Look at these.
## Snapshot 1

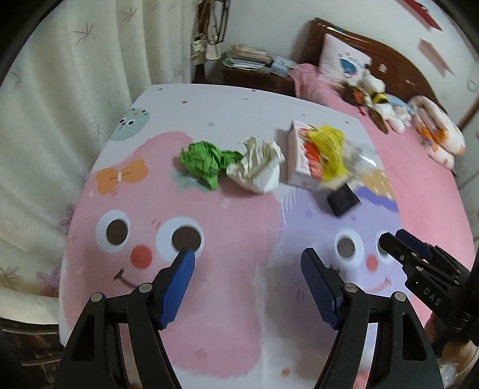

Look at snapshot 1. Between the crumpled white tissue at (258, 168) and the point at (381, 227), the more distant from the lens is the point at (381, 227).
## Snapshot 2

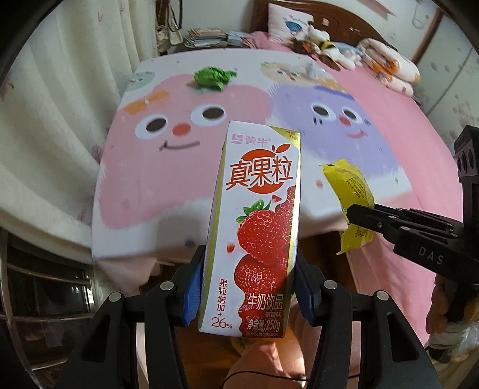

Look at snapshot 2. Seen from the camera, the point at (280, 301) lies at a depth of 8.3 cm.
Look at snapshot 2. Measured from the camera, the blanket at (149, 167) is 24.7 cm away.
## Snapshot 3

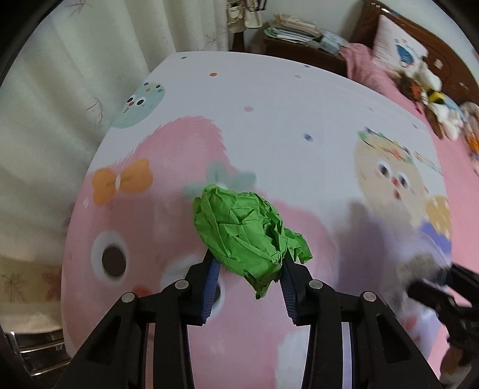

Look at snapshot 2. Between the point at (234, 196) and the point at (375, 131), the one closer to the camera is the point at (234, 196).
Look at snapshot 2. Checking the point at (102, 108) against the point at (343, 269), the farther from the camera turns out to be the point at (343, 269).
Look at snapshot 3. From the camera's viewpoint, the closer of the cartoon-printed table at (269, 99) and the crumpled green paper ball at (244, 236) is the crumpled green paper ball.
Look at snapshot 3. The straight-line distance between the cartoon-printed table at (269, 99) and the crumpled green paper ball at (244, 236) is 22.4 cm.
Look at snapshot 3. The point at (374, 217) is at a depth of 18.3 cm.
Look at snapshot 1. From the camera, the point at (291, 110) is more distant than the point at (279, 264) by 16.3 cm.
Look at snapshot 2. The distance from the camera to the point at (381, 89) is 92.3 cm.
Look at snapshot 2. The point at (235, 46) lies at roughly 94.2 cm from the camera.
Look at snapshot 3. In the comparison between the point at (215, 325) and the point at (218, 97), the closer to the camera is the point at (215, 325).
